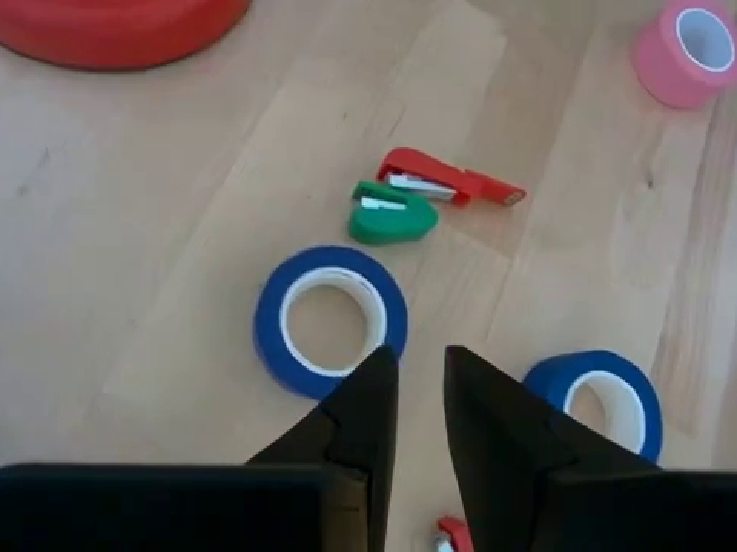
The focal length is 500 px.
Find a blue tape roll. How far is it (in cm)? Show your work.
Location: (338, 267)
Edge pixels: (258, 353), (393, 280)
Size in the image = sqrt((393 - 258)^2 + (353 - 280)^2) = 153 px
True size: about 6.4 cm
Depth = focal length * true size / size in the image = 500 * 6.4 / 153 = 20.9 cm
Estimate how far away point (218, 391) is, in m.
0.21
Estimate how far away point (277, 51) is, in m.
0.25
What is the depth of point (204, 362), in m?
0.21
